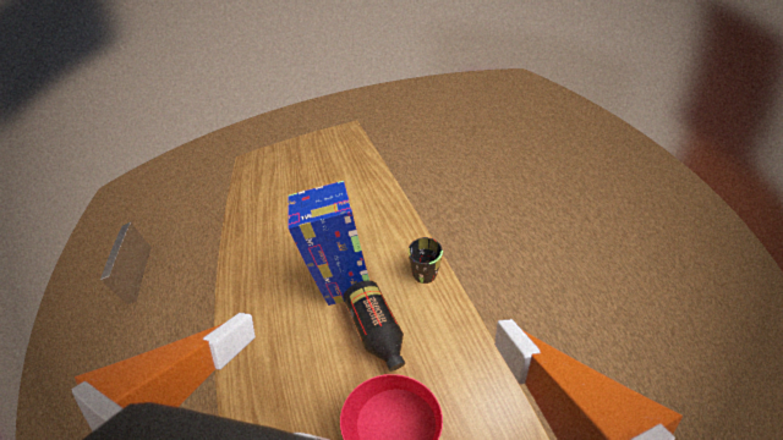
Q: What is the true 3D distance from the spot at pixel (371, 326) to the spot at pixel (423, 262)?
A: 20.3 centimetres
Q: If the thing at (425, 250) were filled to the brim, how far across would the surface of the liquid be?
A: 6.0 centimetres
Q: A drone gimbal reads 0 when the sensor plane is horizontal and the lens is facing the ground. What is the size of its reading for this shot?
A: 45°
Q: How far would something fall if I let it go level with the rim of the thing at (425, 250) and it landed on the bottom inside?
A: 7.2 centimetres
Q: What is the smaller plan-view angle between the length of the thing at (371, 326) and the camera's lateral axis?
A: 65°
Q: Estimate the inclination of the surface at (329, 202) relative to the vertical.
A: 90°
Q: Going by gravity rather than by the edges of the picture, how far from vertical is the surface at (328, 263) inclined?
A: 0°
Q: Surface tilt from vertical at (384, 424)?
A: 90°
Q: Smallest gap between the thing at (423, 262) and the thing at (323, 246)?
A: 8.1 centimetres
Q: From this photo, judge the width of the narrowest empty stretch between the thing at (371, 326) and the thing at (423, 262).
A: 7.3 centimetres
